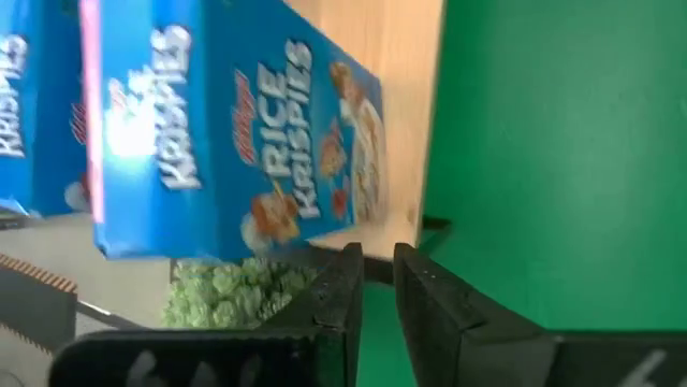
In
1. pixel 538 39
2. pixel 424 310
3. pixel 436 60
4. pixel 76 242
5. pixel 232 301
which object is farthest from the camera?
pixel 76 242

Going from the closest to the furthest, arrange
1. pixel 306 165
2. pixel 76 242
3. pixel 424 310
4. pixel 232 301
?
pixel 424 310
pixel 306 165
pixel 232 301
pixel 76 242

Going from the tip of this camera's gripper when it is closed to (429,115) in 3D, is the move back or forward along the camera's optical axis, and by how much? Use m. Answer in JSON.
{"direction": "forward", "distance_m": 0.063}

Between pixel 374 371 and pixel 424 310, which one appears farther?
pixel 374 371

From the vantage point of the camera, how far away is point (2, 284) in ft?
7.61

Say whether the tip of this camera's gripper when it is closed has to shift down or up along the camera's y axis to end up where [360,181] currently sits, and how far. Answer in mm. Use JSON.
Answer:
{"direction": "up", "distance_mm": 26}

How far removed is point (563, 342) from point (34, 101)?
0.447ft

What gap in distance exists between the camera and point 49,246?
208.8cm

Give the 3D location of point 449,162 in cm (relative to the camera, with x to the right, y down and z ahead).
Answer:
(9.1, -3.0, 30.9)

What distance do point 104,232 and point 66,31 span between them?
68mm

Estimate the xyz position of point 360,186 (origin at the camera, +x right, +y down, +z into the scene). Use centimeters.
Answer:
(0.6, -0.5, 15.6)

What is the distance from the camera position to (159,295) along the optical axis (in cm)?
171.8

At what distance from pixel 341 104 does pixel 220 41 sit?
6.4cm

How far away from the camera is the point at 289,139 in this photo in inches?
4.24

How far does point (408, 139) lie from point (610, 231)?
0.20 meters

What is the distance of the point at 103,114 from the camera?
0.08m

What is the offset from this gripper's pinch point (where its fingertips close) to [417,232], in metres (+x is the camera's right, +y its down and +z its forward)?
(0.026, -0.001, 0.070)

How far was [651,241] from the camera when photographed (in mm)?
252

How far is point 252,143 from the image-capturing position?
9.3 cm

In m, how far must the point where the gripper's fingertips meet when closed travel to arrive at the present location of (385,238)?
0.07

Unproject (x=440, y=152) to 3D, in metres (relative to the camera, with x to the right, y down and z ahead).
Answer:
(0.084, -0.040, 0.312)

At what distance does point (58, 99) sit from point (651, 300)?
36.1 centimetres

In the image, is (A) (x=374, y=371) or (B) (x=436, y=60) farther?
(A) (x=374, y=371)

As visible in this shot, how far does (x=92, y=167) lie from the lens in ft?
0.27

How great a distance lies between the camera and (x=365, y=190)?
0.532 ft

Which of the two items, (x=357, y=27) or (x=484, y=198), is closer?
(x=357, y=27)

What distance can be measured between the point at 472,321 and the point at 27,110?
0.13 meters
